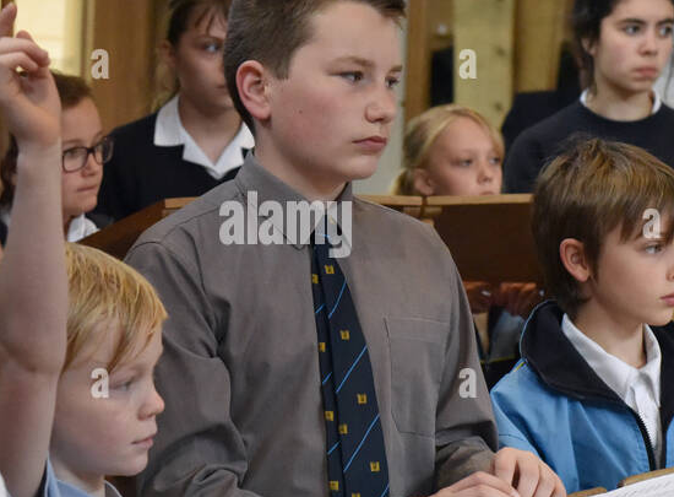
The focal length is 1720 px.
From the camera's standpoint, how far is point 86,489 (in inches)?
73.0

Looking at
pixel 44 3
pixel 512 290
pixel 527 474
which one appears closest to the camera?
pixel 527 474

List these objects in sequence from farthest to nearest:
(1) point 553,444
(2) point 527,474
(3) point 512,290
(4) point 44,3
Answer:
(4) point 44,3, (3) point 512,290, (1) point 553,444, (2) point 527,474

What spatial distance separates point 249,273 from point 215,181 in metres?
1.60

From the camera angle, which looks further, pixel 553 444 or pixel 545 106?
pixel 545 106

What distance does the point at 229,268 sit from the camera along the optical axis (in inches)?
87.5

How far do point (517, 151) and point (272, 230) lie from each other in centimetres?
193

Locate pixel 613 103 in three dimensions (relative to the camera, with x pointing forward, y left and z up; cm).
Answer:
(416, -66, 35)

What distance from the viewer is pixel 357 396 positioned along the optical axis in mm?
2206

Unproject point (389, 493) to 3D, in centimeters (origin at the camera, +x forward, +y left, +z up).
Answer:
(220, -7, -31)

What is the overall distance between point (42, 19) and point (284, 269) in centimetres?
371

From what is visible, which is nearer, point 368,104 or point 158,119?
point 368,104

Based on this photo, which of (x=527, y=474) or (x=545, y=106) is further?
(x=545, y=106)

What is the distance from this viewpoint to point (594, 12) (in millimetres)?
4224

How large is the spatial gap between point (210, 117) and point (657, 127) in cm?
109

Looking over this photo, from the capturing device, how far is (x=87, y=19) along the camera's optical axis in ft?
19.4

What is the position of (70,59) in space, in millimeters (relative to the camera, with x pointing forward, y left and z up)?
(5887, 915, 648)

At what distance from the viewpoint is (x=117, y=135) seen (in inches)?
154

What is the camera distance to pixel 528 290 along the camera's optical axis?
3671mm

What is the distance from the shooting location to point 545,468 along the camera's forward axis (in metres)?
2.00

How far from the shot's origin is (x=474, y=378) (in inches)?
93.0

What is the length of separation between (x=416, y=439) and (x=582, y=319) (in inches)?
22.0

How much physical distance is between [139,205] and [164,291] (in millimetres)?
1623
